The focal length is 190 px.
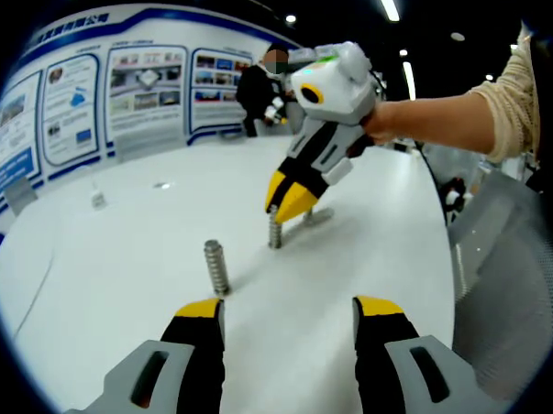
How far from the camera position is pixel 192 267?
195mm

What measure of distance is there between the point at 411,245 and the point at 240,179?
1.270ft

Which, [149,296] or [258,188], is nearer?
[149,296]

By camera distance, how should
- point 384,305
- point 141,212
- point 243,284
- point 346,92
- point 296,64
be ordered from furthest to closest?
point 296,64 → point 141,212 → point 243,284 → point 346,92 → point 384,305

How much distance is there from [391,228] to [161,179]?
1.827 ft

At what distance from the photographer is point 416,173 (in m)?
0.654

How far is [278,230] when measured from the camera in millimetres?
223

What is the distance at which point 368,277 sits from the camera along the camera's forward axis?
0.609 ft

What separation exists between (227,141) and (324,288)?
0.974 m

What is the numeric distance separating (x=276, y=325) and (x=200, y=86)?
2422 millimetres

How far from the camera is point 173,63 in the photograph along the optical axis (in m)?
1.451

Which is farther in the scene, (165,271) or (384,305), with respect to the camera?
(165,271)

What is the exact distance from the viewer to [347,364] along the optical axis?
102 mm

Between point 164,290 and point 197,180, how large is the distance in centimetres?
34.4

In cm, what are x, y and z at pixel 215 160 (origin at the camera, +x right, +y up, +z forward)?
(-21.6, 16.5, 65.7)

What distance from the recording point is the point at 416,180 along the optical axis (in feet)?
1.804

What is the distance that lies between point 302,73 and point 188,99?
7.244ft

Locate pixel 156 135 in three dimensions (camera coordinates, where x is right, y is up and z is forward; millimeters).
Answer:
(-659, 392, 863)

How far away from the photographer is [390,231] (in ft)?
0.879

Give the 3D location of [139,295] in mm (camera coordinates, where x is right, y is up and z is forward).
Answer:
(-141, -90, 148)

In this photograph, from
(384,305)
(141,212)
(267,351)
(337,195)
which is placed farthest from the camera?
(337,195)

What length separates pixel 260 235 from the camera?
0.843ft

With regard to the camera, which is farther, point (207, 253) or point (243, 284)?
point (243, 284)
